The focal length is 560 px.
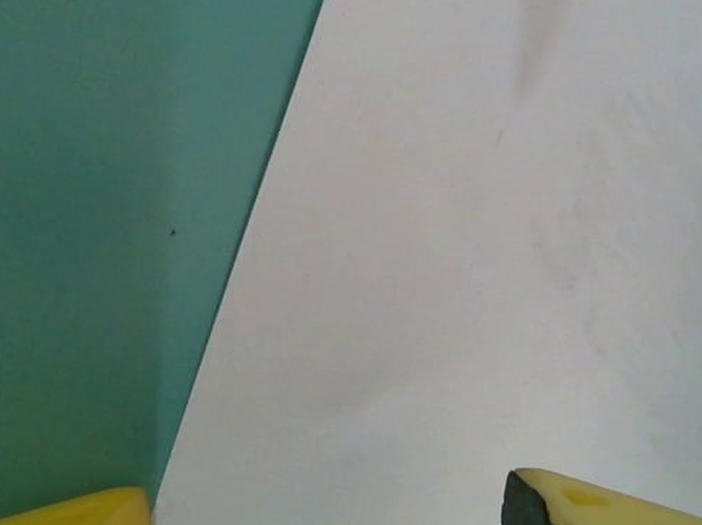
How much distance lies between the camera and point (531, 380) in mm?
129

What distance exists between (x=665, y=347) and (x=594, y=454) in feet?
0.112

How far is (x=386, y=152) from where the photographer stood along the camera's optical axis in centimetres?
10.7

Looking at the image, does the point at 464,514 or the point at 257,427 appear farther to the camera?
the point at 464,514

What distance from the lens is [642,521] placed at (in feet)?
0.235

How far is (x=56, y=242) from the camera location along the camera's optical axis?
8.3 centimetres

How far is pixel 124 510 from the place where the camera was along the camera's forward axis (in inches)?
3.13

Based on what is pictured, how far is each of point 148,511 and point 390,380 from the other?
0.167 ft

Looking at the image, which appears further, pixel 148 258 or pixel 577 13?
pixel 577 13

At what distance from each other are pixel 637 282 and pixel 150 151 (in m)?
0.118

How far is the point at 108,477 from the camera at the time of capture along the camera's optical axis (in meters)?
0.090

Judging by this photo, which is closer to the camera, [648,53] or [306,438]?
[306,438]

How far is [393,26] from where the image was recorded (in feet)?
0.347

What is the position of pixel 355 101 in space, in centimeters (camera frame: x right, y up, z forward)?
(0.1, 2.9, 10.4)

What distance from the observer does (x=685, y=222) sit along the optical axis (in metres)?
0.147

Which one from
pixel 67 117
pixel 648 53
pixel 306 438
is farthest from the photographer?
pixel 648 53

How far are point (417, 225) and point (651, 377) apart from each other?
8.3cm

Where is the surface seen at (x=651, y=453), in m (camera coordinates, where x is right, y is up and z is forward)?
(0.080, -0.051, 0.151)

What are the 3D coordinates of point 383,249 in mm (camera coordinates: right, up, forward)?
(6, 2, 109)

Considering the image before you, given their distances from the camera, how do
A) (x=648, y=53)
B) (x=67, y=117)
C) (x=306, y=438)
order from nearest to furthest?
(x=67, y=117) < (x=306, y=438) < (x=648, y=53)

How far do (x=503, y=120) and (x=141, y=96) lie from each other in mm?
71

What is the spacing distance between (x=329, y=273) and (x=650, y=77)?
0.303ft

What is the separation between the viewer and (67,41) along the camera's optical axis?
0.269ft
